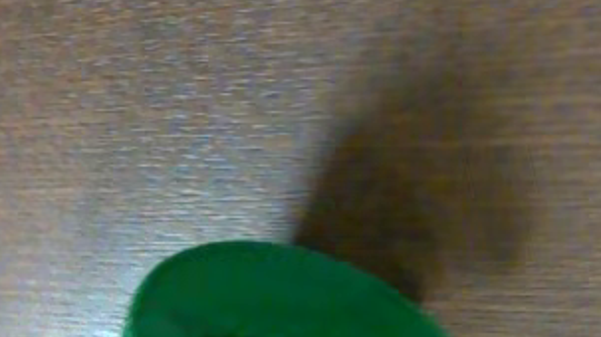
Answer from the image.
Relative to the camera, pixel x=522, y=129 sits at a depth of 12.3 centimetres.
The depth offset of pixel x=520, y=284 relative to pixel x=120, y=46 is -2.7 centimetres.
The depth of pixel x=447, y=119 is 12.9 centimetres.
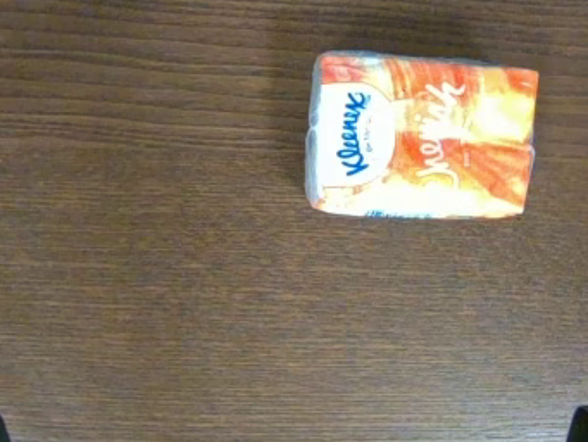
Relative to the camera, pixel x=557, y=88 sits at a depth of 21.7 centimetres.
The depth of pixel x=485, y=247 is 21.9 centimetres.
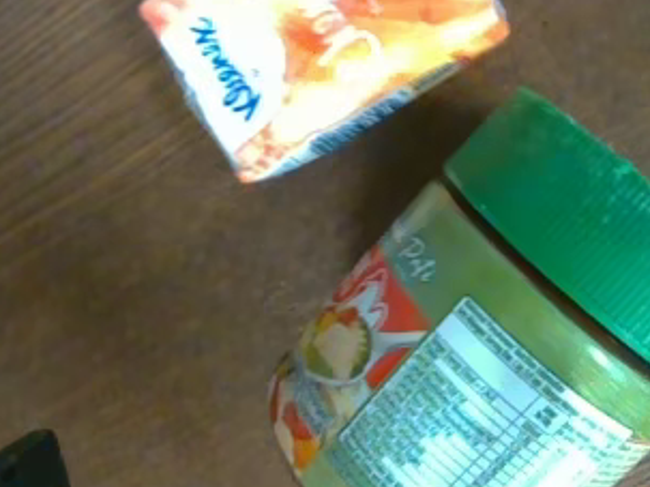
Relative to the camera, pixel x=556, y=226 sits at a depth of 11.0 centimetres.
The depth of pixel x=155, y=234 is 20.8 centimetres.
